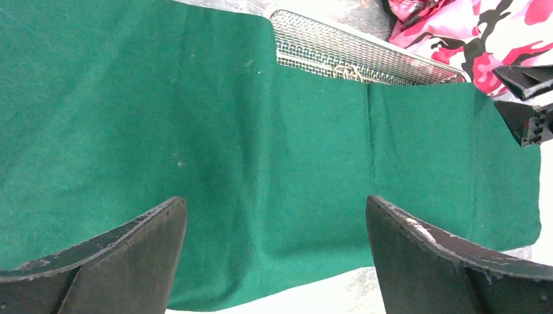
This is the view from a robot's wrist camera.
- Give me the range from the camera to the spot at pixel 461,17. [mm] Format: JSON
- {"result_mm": 393}
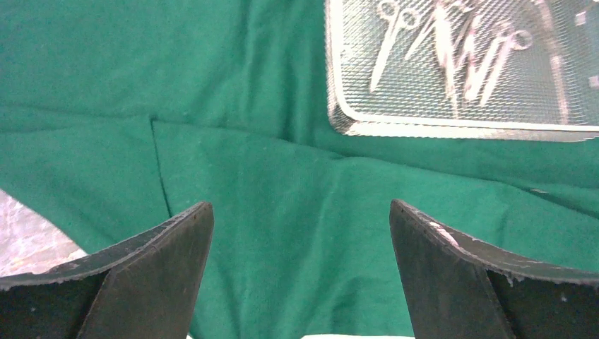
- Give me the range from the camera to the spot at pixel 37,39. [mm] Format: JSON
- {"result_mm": 339}
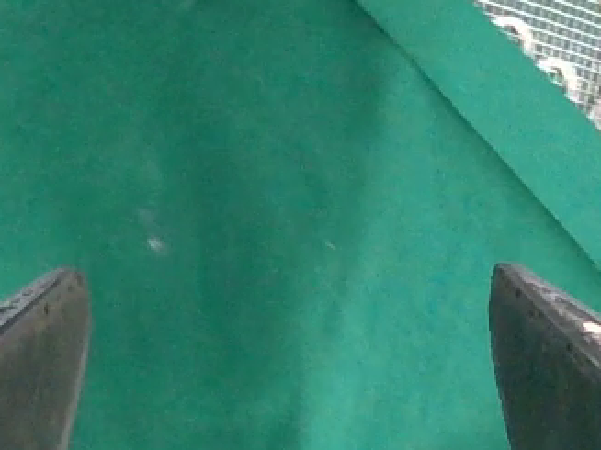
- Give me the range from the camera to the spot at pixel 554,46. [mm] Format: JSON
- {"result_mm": 353}
